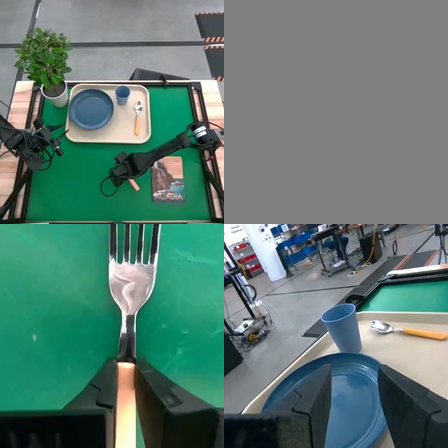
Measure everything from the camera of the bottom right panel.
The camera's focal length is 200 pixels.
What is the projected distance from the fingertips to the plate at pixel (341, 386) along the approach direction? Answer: Close to 10.0 in.
